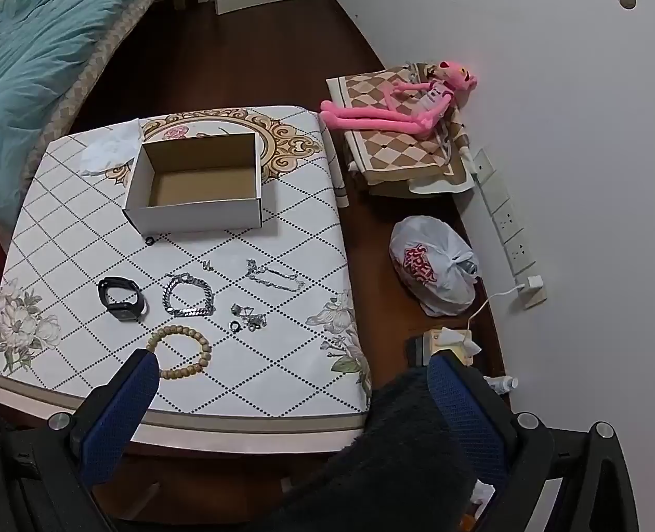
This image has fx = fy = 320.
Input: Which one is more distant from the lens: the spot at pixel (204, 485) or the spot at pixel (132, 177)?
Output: the spot at pixel (204, 485)
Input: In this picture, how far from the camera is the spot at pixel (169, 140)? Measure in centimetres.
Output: approx. 40 centimetres
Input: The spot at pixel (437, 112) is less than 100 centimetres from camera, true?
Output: yes
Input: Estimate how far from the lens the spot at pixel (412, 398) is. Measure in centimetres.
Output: approx. 34 centimetres
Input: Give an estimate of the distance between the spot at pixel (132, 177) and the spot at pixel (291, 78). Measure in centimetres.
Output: approx. 117 centimetres
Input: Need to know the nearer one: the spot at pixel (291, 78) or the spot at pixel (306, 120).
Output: the spot at pixel (306, 120)
